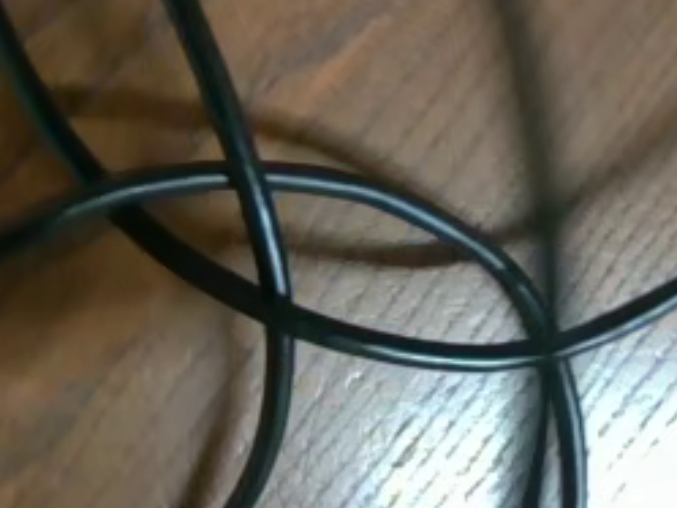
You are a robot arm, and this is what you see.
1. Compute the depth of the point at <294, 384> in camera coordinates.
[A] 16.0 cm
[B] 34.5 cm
[A] 16.0 cm
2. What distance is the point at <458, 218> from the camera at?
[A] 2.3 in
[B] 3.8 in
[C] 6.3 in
[C] 6.3 in
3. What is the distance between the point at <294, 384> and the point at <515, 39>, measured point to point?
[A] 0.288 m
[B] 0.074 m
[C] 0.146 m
[B] 0.074 m
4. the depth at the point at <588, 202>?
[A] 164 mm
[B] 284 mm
[A] 164 mm
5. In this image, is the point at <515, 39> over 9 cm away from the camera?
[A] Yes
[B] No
[A] Yes
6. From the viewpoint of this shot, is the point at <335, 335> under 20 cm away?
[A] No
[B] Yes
[B] Yes
